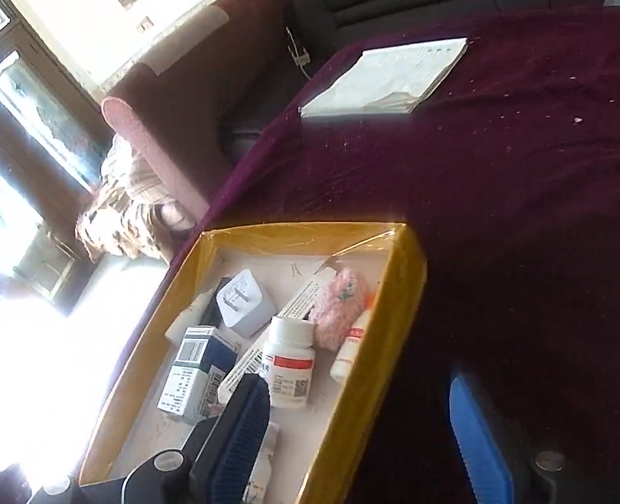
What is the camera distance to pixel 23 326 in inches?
96.51

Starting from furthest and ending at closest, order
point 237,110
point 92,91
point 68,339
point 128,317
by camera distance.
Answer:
point 92,91, point 68,339, point 128,317, point 237,110

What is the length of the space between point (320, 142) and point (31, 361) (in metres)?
3.029

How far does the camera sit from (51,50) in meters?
2.460

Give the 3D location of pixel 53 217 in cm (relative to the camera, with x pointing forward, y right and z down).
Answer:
(263.4, -197.9, -30.1)

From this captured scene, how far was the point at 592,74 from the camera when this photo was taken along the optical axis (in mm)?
306

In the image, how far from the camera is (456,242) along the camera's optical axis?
0.279 m

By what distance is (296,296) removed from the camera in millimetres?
292

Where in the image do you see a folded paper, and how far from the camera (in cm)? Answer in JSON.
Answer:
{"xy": [391, 75], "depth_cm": 48.6}

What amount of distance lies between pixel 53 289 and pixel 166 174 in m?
2.012

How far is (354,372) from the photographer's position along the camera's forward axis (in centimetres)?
20.9

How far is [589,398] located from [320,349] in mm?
174

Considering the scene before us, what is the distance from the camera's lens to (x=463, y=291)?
250 millimetres

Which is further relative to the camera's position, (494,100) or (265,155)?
(265,155)

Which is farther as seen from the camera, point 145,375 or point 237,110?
point 237,110

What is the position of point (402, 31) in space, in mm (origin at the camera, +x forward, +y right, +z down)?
(590, 143, -374)

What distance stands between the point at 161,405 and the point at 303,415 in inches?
4.63

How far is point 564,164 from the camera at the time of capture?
26.4 cm
